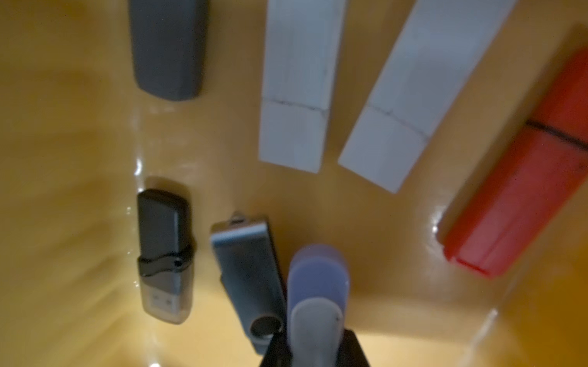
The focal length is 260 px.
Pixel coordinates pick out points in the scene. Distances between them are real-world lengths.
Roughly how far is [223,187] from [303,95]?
4.0 centimetres

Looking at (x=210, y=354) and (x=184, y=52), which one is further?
(x=210, y=354)

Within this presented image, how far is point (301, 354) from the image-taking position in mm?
75

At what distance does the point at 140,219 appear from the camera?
0.089 meters

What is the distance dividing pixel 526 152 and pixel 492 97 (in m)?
0.015

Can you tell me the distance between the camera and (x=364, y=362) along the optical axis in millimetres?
73

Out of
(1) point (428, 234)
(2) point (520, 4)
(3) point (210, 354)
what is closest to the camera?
(2) point (520, 4)

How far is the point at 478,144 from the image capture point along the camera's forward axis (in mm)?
69

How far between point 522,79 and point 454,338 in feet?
0.261

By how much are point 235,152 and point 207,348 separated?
87mm

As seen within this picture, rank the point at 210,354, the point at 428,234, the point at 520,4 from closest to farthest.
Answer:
the point at 520,4 < the point at 428,234 < the point at 210,354

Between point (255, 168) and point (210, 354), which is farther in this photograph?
point (210, 354)

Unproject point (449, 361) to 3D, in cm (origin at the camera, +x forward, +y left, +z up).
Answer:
(9.2, -5.8, -6.2)

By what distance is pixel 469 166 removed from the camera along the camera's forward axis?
0.071 metres

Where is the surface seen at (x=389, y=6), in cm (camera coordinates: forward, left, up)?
(6.3, -2.3, 3.9)

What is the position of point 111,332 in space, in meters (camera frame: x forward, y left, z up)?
(0.099, 0.070, -0.054)

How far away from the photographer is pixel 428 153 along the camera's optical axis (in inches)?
2.83

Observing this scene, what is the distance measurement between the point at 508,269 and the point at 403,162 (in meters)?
0.048

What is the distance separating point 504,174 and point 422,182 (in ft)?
0.065

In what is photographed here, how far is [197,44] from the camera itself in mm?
70

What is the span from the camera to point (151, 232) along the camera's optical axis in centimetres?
8.9

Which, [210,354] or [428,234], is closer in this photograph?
[428,234]

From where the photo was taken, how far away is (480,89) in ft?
0.212
